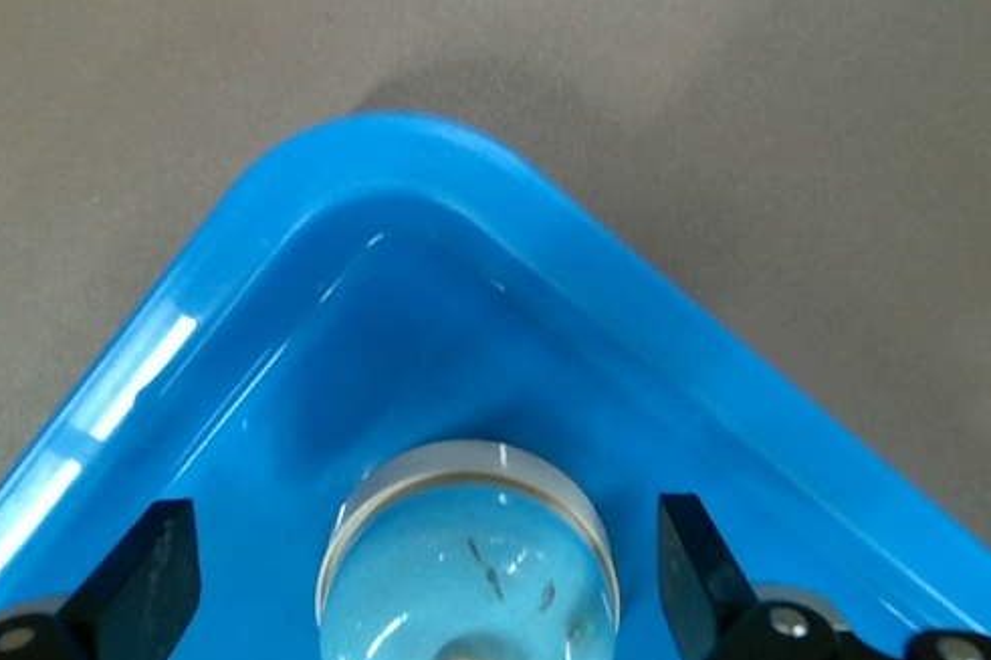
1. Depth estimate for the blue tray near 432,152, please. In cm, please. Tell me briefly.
About 13.1 cm.
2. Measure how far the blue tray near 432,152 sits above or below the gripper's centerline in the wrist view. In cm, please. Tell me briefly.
7.5 cm up in the tool frame.
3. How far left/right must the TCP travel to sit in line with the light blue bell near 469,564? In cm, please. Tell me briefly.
My estimate is 0.9 cm right.
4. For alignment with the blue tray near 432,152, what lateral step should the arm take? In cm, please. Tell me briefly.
Best guess: 0.3 cm right.
